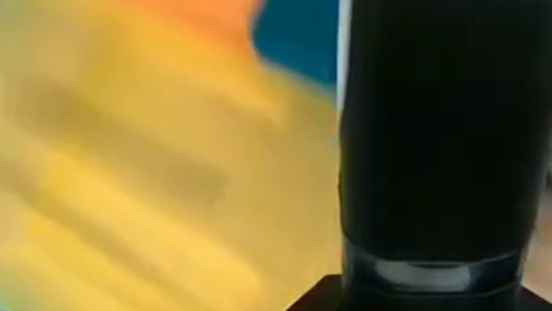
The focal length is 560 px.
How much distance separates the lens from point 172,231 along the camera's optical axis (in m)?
0.373

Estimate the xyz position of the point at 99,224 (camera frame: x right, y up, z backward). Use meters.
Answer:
(-0.117, -0.048, -0.399)

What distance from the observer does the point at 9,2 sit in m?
0.441

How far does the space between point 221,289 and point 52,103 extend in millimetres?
184

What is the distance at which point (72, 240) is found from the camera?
0.407 metres

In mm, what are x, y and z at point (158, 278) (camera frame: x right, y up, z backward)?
(-74, -80, -374)

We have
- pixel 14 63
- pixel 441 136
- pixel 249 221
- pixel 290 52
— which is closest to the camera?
pixel 441 136

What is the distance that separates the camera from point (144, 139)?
0.391m

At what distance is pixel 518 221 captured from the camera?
63 mm

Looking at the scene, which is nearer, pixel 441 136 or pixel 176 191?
pixel 441 136

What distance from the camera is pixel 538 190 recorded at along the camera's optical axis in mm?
62

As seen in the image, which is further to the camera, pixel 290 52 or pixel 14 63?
pixel 14 63

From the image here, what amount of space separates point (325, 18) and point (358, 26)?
0.869 feet

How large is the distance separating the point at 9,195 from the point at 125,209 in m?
0.101

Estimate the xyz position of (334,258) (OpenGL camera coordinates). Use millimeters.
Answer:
(34, -60, -323)

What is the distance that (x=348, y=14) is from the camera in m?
0.060

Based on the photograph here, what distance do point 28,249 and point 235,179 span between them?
6.70 inches

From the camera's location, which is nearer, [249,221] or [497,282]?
[497,282]

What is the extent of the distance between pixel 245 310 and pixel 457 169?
0.988 ft

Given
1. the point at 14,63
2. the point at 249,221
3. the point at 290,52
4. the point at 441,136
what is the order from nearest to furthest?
the point at 441,136 < the point at 290,52 < the point at 249,221 < the point at 14,63

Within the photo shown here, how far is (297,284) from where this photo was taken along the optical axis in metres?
0.331

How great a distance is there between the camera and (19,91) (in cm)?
42.7

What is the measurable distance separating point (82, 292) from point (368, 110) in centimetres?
37.9
